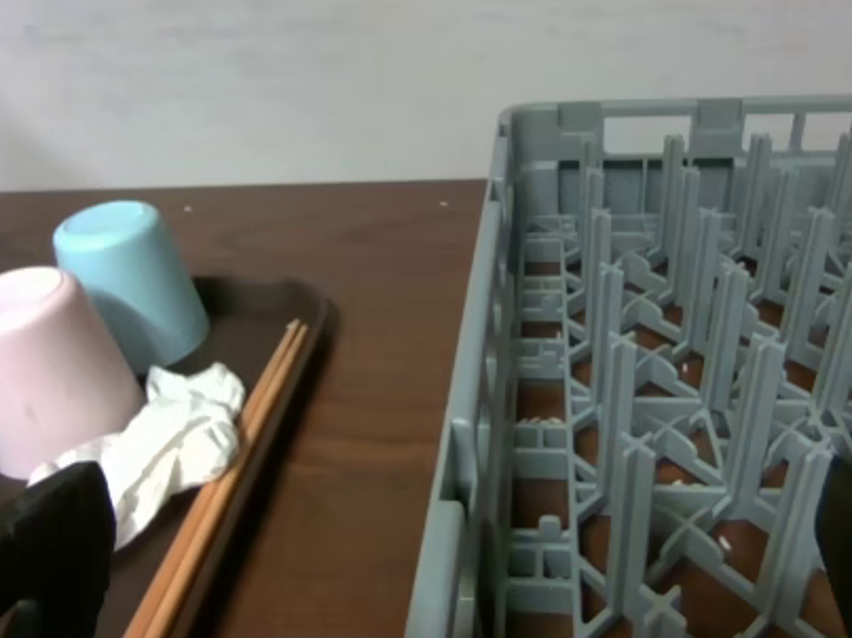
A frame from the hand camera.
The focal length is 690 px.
**Which side edge of the image, right or left, would the pale pink cup at column 49, row 385 reach first if pushed sideways along the shortest route out?**
left

**As a diptych made by cutting this image in two, which panel omits the pale pink cup at column 49, row 385, left or right?**
right

